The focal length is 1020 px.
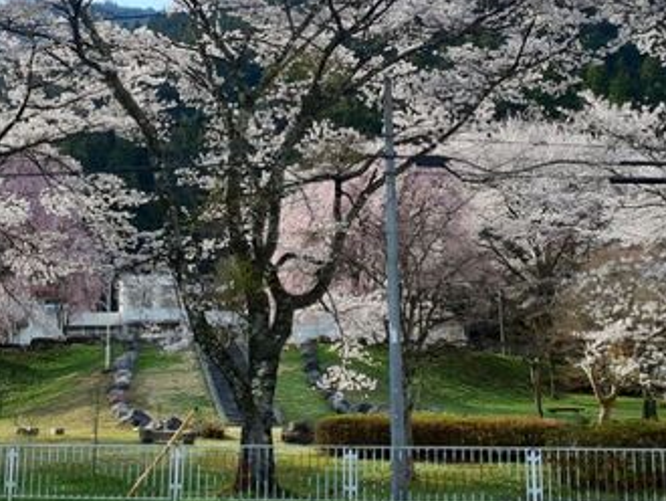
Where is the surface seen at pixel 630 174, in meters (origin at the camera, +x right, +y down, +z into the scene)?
(5.76, -1.47, 19.48)

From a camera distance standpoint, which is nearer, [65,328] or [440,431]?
[440,431]

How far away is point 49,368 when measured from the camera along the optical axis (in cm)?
4644

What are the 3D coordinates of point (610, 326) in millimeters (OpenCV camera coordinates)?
(6771, 1841, 24700)

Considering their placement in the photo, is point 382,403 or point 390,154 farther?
point 382,403

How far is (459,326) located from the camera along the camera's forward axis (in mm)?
35996

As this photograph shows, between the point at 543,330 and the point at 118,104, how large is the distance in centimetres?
1496

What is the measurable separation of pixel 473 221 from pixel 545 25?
11154 millimetres

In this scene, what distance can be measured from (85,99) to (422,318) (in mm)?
10217

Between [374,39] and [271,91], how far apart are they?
2453mm

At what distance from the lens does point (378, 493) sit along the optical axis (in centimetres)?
1786

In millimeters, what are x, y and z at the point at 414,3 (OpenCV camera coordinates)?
(1481, -4474, 18226)

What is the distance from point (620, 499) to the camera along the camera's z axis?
17626 millimetres

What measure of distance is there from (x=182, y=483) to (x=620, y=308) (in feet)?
39.8

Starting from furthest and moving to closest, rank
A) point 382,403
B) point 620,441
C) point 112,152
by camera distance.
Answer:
point 112,152, point 382,403, point 620,441

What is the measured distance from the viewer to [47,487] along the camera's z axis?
60.4ft

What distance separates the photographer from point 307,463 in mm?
19822

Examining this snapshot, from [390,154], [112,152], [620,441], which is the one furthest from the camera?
[112,152]

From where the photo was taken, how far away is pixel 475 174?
2065 centimetres

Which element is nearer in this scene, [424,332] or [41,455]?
[41,455]

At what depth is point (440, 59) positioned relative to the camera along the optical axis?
20.5 meters

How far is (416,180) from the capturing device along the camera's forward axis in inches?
1115

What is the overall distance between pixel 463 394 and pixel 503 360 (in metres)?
5.92
